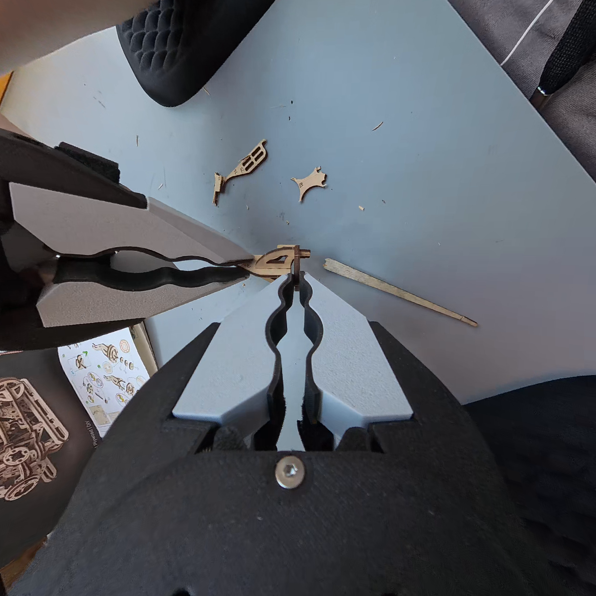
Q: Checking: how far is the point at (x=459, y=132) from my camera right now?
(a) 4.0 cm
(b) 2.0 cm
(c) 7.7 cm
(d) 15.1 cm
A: (d) 15.1 cm
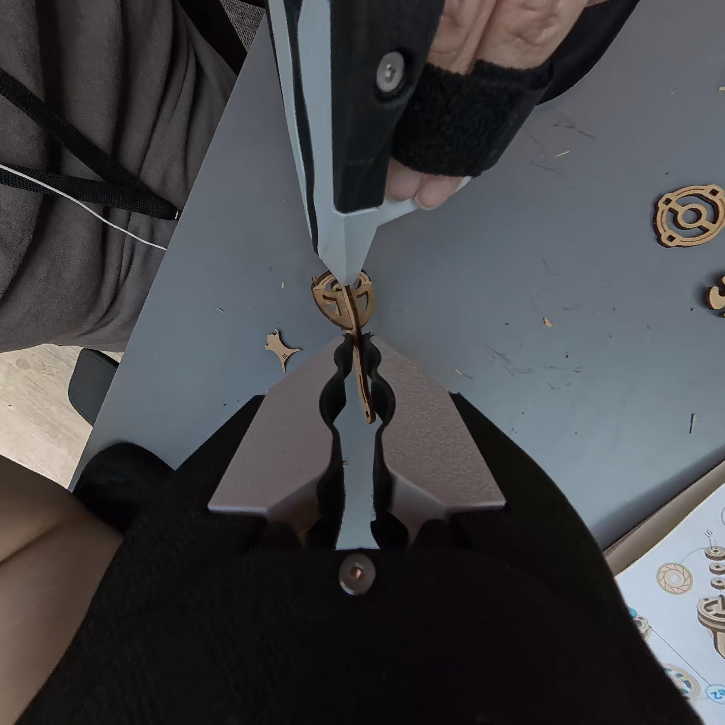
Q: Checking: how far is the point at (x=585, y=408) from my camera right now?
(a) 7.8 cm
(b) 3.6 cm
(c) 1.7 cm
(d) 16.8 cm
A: (d) 16.8 cm
